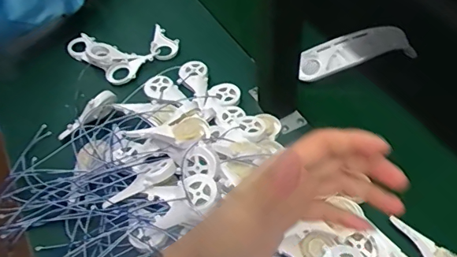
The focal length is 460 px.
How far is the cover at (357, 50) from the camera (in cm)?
70.5
